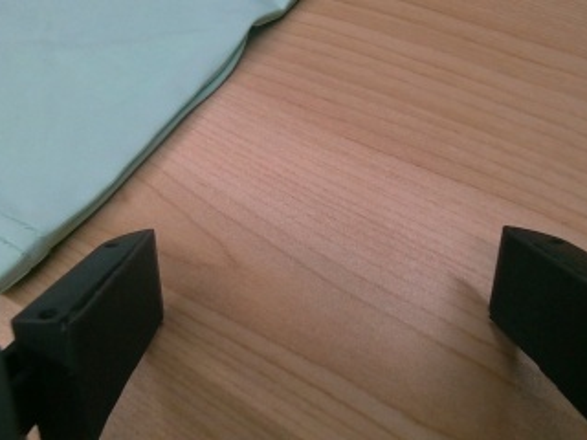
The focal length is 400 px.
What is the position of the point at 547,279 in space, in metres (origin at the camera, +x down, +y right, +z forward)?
(0.011, 0.047, 0.074)

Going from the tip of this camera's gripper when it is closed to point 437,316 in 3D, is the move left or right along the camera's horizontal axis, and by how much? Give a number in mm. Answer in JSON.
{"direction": "right", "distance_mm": 31}

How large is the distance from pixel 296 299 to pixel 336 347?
0.02m

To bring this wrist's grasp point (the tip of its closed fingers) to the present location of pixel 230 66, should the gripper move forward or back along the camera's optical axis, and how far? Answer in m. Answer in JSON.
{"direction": "forward", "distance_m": 0.034}

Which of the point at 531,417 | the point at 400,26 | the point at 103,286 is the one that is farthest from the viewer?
the point at 400,26

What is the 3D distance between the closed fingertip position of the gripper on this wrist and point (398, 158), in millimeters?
40

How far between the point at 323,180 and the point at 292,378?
0.192 feet

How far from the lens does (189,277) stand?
0.371 feet

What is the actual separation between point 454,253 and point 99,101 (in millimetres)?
125

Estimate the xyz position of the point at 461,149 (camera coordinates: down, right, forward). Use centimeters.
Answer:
(-2.3, 5.4, 12.9)

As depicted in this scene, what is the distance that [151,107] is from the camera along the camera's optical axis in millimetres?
134

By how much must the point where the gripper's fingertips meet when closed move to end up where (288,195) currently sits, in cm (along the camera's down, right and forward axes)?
(-1.4, -0.9, 1.1)

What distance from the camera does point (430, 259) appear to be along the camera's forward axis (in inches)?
4.50

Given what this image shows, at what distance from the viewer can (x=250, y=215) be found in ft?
0.40

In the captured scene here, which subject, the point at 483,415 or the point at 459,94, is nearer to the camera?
the point at 483,415

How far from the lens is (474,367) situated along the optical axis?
0.333 ft

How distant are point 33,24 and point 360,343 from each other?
0.558 ft

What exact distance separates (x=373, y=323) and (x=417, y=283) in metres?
0.02

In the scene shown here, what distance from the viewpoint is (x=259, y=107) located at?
13.6 centimetres

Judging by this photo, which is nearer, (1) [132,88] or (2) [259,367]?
(2) [259,367]

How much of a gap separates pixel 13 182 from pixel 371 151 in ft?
0.36

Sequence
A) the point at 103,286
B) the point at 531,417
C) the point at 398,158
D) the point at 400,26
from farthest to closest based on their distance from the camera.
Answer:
the point at 400,26 → the point at 398,158 → the point at 531,417 → the point at 103,286

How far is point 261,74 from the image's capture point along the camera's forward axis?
5.66 inches

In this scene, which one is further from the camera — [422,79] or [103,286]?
[422,79]

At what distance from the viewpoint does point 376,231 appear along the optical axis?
0.12 m

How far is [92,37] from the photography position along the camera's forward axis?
151 mm

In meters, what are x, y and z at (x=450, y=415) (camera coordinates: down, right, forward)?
(0.047, 0.038, 0.096)
